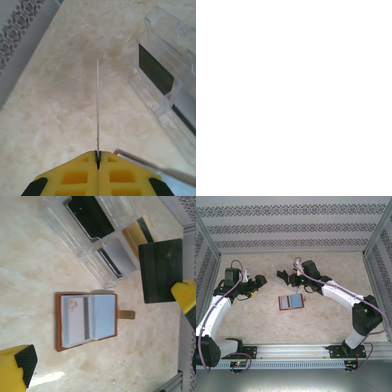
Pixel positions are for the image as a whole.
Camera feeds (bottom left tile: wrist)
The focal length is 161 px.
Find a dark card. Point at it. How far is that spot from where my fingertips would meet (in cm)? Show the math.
Where the fingertips would meet: at (114, 353), depth ≈ 9.4 cm
Dark card: at (161, 271), depth ≈ 21.3 cm
Ahead = object depth - fingertip depth = 21.3 - 9.4 = 11.9 cm
Right of the fingertips ≈ 6.3 cm
Down from the fingertips ≈ -6.6 cm
Total distance = √(ahead² + right² + down²) = √(11.9² + 6.3² + (-6.6)²) = 15.0 cm
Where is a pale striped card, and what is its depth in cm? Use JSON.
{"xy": [77, 318], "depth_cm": 30.9}
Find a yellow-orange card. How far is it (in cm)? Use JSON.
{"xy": [138, 232], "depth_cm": 31.9}
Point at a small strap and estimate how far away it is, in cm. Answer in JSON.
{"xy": [126, 314], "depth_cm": 38.8}
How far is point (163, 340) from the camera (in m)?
0.626
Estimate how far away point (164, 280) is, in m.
0.217
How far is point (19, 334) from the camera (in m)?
0.242
